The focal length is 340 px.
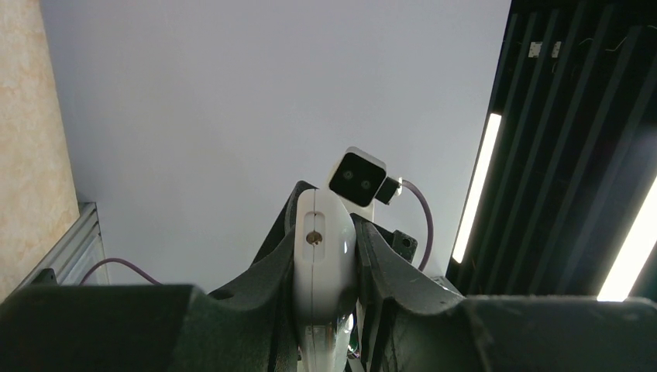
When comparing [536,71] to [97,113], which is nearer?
[97,113]

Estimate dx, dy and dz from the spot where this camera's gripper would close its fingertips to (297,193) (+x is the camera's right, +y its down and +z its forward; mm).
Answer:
(-31, -13, 130)

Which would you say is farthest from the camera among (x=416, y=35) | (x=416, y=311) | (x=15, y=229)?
(x=416, y=35)

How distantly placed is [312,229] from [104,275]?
2.782 ft

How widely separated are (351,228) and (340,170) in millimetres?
183

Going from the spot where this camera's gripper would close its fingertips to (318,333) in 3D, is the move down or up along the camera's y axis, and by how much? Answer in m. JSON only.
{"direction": "down", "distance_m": 0.027}

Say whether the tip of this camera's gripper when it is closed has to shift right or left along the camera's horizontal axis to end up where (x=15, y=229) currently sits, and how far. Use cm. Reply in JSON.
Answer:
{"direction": "left", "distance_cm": 43.4}

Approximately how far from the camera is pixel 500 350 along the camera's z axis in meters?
0.04

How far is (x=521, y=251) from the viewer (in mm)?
2122

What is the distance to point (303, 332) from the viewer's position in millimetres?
105

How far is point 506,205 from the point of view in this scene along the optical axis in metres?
2.34

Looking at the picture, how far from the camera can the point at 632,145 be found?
5.133 ft

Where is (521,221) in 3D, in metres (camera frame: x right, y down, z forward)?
(1.230, 0.230, 2.179)

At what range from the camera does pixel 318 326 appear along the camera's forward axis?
0.10 metres

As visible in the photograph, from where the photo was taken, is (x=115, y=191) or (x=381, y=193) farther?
(x=115, y=191)

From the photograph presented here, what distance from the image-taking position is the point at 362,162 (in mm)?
297

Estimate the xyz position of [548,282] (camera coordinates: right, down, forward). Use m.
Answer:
(1.287, 0.577, 1.985)

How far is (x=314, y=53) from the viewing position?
2.332 ft

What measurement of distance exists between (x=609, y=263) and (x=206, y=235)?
1976mm

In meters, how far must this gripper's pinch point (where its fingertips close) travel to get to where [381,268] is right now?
0.05

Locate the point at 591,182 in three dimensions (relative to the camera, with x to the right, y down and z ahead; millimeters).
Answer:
(1364, -19, 1753)

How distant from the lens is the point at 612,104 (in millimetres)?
1624

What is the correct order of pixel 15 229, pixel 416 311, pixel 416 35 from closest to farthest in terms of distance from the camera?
pixel 416 311 → pixel 15 229 → pixel 416 35

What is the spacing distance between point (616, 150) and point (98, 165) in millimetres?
2094

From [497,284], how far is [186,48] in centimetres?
244.5

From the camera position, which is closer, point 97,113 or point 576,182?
point 97,113

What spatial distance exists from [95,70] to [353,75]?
1.660 feet
